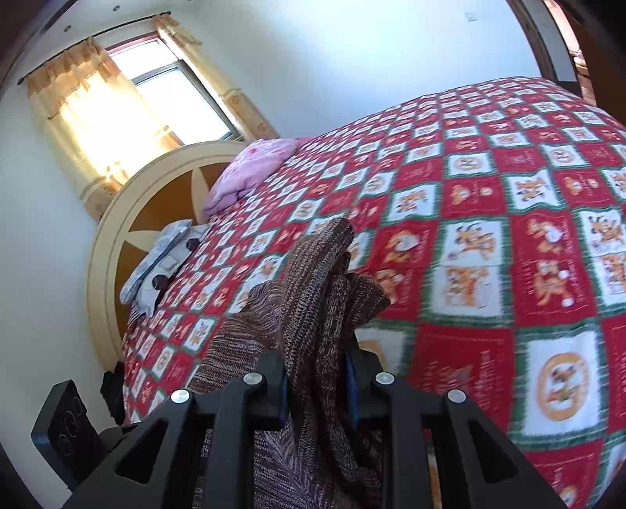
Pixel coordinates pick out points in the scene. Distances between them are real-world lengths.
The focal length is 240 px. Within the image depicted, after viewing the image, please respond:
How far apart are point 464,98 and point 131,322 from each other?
65.08 inches

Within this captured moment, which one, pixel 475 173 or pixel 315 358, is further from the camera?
pixel 475 173

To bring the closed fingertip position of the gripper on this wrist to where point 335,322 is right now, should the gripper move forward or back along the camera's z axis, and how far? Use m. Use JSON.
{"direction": "back", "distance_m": 0.030}

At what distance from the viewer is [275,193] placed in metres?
0.816

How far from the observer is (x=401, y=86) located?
1.364 meters

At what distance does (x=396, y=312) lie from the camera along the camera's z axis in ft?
0.716

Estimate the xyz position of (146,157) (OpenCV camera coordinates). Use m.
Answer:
(-1.047, -0.692, 1.105)

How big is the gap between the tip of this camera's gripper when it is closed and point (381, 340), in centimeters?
10.2

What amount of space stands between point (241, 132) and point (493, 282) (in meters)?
1.854

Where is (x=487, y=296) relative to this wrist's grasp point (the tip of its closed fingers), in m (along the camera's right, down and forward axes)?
(0.149, -0.012, 0.040)

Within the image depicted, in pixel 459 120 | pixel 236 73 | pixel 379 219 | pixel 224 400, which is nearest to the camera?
pixel 224 400

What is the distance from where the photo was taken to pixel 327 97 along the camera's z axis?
165.4 cm

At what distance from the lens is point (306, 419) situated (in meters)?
0.084

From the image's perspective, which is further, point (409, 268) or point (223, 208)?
point (223, 208)

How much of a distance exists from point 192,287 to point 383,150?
0.645 metres

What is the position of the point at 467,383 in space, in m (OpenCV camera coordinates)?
(0.111, 0.083, 0.135)

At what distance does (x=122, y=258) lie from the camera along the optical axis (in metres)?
0.964

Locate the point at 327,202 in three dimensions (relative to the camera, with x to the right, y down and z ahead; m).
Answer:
(0.027, -0.144, 0.504)

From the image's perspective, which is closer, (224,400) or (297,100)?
(224,400)

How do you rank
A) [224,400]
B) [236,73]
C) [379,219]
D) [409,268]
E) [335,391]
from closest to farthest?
1. [224,400]
2. [335,391]
3. [409,268]
4. [379,219]
5. [236,73]

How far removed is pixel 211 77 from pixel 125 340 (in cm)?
184.2

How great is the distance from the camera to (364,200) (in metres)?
0.408

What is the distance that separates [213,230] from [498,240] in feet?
3.386

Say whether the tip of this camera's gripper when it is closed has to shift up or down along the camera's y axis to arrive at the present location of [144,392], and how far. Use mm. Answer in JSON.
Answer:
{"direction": "down", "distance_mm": 237}

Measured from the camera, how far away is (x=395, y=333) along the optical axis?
203 millimetres

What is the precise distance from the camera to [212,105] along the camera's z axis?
144.5 cm

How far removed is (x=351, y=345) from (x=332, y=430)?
0.038 meters
